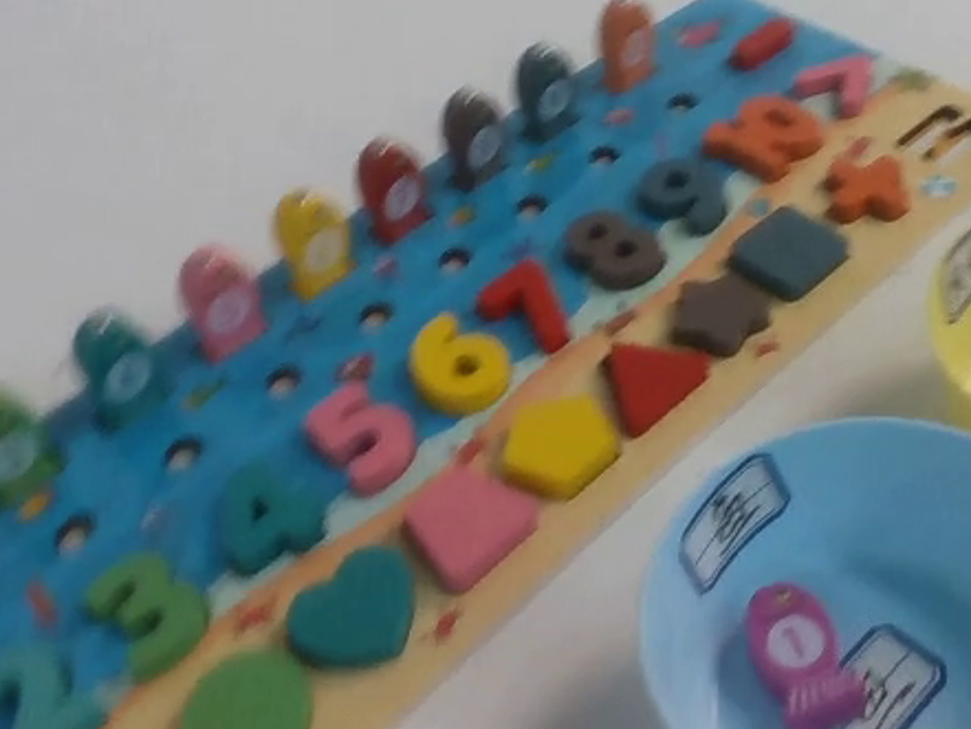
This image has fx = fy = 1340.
Operator: Going by the picture alone, is the board seen at (875, 150) up or down from the magenta-pink block seen at (463, 520)? One word.
Robot: up
Operator: Given that the magenta-pink block seen at (463, 520) won't move, must the board seen at (875, 150) go left or right to reach it?
Robot: left
Operator: The magenta-pink block seen at (463, 520) narrower than 1cm? Return a boolean.
Robot: false
